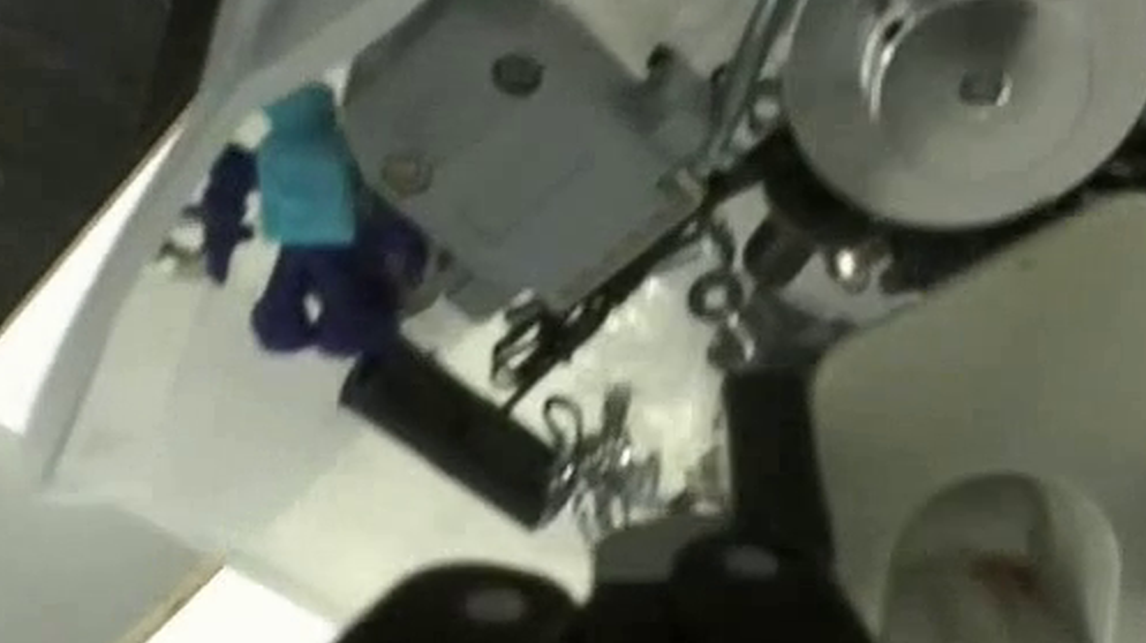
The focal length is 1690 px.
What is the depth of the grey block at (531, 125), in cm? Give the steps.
Real size ~ 3.0 cm
Edge pixels: (418, 224), (613, 55)
Size in the image = sqrt((613 - 418)**2 + (224 - 55)**2) = 258 px
Distance = focal length * real size / size in the image = 1690 * 3.0 / 258 = 19.7 cm
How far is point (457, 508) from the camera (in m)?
0.226
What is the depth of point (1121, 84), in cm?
19.6
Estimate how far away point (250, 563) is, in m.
0.195
